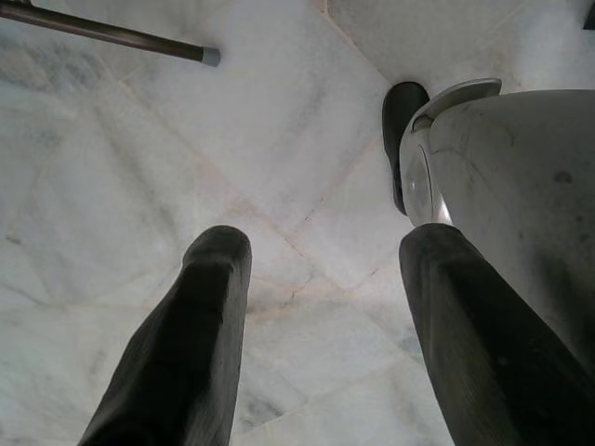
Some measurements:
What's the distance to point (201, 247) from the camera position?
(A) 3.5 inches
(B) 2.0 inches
A
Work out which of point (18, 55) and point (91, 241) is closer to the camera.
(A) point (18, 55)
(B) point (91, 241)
A
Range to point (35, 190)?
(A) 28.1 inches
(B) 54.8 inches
A
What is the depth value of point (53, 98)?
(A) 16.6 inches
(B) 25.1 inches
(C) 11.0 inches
B
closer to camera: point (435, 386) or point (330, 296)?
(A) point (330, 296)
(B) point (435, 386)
B
